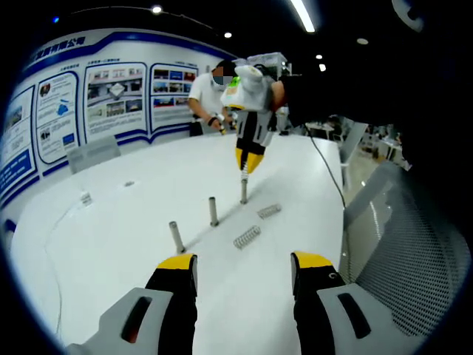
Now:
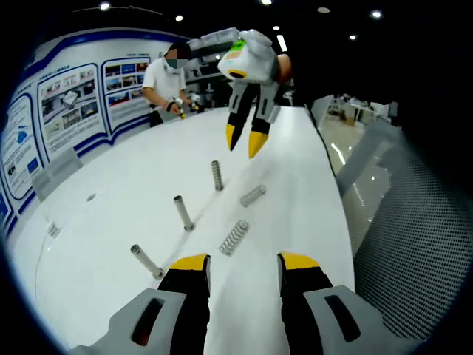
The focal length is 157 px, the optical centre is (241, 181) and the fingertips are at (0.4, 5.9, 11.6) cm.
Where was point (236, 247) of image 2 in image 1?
[247, 245]
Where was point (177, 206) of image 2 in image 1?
[209, 204]
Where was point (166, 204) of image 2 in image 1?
[196, 203]
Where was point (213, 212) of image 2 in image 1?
[235, 217]
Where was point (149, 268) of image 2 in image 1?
[177, 243]
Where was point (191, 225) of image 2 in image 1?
[216, 222]
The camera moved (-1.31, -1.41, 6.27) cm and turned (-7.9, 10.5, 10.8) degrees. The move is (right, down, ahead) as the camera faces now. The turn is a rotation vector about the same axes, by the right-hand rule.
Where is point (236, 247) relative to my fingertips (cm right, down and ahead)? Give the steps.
Match in image 1: (247, 245)
Lens distortion: small
With the camera's turn undone = (247, 245) rotated by (7.9, -10.5, -10.8) degrees = (228, 222)
Parallax in y = 222 - 247 = -25 px
Pixels from centre = 222 - 181 = 41 px
Depth = (focal length * move down - pixels from centre * move ahead) / parallax = (157 * (-1.41) - 41 * 6.27) / (-25) = (-221.37 - 257.07) / (-25) = -478.44 / (-25) = 19.1 cm
Right of the camera ≈ -0.7 cm
Down from the camera ≈ 8.6 cm
From the fingertips = (right, down, depth) - fingertips = (-0.7, 8.6, 19.1) - (0.4, 5.9, 11.6) = (-1.1, 2.7, 7.5) cm
Between the fingers? no
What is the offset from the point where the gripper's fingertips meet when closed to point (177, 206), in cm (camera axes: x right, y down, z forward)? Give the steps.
Match in image 1: (209, 204)
Lens distortion: small
With the camera's turn undone = (209, 204) rotated by (7.9, -10.5, -10.8) degrees = (181, 191)
Parallax in y = 191 - 206 = -15 px
Pixels from centre = 191 - 181 = 10 px
Depth = (focal length * move down - pixels from centre * move ahead) / parallax = (157 * (-1.41) - 10 * 6.27) / (-15) = (-221.37 - 62.7) / (-15) = -284.07 / (-15) = 18.9 cm
Right of the camera ≈ -8.3 cm
Down from the camera ≈ 3.2 cm
From the fingertips = (right, down, depth) - fingertips = (-8.3, 3.2, 18.9) - (0.4, 5.9, 11.6) = (-8.7, -2.7, 7.3) cm
Between the fingers? no
